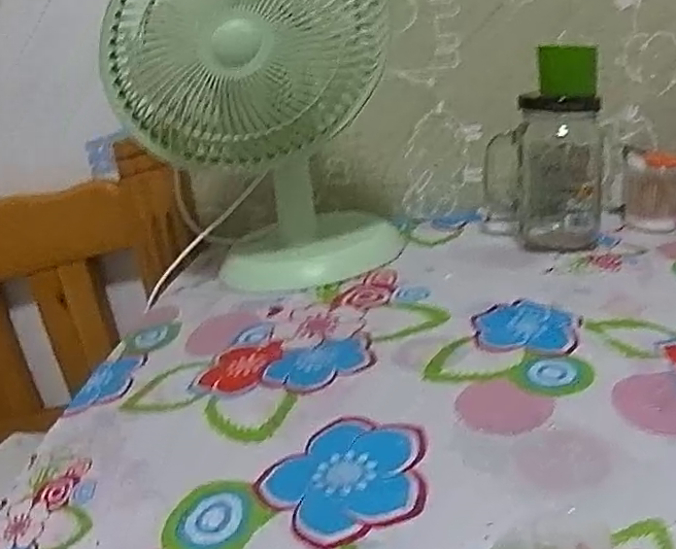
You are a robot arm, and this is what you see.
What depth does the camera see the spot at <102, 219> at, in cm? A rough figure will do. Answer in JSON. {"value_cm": 69}
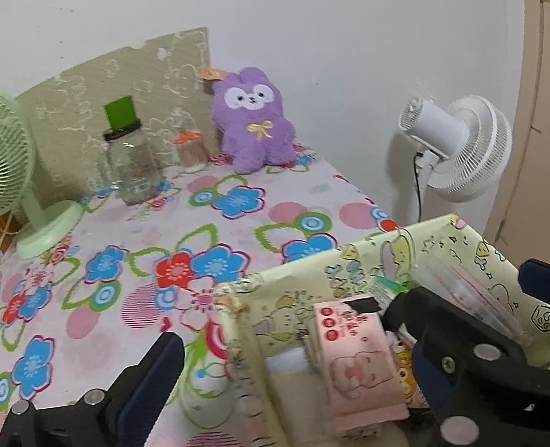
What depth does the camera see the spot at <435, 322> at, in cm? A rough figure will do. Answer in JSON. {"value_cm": 8}
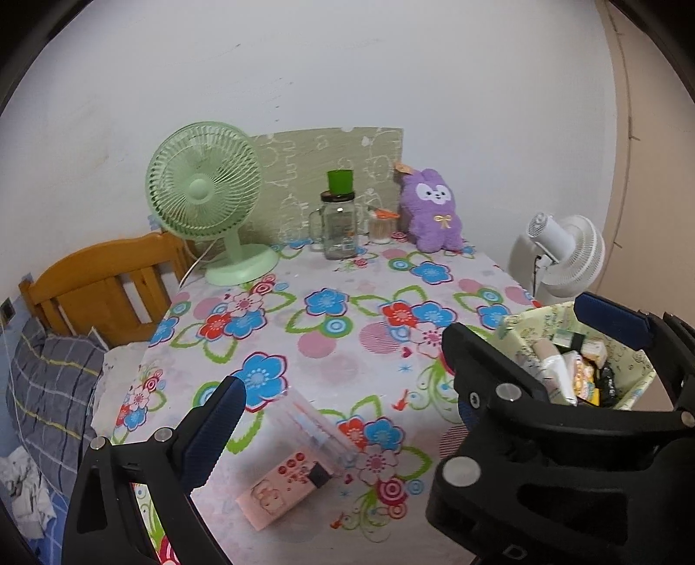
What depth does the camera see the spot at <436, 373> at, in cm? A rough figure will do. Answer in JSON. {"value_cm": 31}
